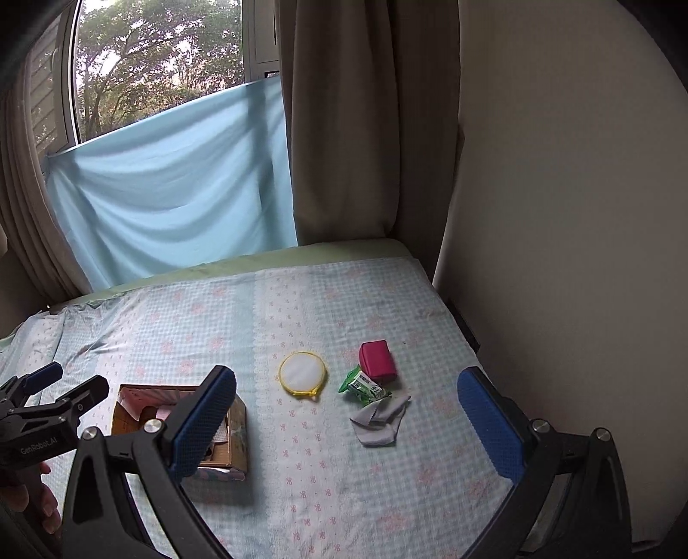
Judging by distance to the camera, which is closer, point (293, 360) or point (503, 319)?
point (293, 360)

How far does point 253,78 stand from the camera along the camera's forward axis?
0.685 meters

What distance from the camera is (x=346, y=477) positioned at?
42.7 centimetres

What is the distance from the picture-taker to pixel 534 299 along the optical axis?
0.561 metres

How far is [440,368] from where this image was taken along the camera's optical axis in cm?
59.2

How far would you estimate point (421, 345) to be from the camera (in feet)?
2.118

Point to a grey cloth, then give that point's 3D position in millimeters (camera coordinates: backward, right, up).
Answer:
(379, 419), at (-498, 71, -259)

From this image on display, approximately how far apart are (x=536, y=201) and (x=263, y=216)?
3.372ft

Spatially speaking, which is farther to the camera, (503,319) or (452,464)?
(503,319)

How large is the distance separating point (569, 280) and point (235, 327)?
0.870 metres

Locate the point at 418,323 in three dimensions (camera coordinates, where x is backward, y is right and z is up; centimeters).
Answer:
(-69.7, 20.0, -7.9)

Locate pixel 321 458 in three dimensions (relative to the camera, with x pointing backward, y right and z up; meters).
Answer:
(-0.457, -0.047, -0.331)

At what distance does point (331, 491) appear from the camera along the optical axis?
1.323 ft

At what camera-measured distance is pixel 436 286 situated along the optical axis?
1109 mm

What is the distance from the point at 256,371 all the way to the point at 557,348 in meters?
0.755

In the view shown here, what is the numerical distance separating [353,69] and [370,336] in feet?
2.473

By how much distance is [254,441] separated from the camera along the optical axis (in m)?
0.482

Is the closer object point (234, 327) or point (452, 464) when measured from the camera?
point (452, 464)
